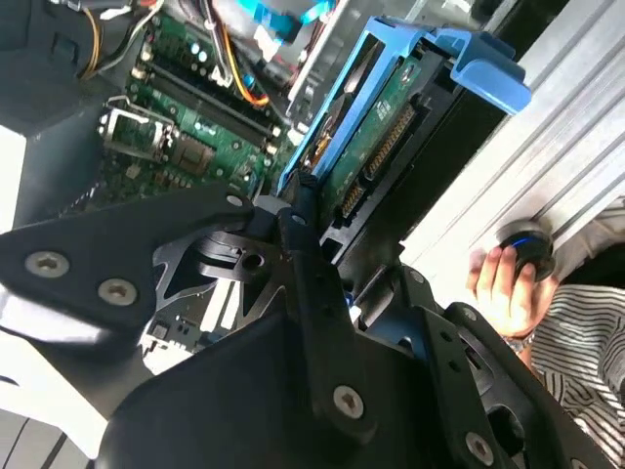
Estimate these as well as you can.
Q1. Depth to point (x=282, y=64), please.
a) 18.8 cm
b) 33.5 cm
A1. b)

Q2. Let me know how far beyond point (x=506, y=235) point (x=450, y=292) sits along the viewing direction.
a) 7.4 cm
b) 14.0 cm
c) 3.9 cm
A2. a)

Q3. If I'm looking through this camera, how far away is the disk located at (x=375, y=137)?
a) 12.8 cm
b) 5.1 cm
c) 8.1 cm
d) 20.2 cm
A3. a)

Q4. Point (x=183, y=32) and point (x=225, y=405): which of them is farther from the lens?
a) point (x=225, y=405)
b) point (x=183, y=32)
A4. b)

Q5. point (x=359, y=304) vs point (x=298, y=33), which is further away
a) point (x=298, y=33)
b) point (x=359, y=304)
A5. a)

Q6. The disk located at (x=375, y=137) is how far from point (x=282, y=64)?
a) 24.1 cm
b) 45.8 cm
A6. a)

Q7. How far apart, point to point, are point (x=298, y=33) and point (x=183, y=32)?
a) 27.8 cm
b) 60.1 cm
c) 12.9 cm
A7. c)

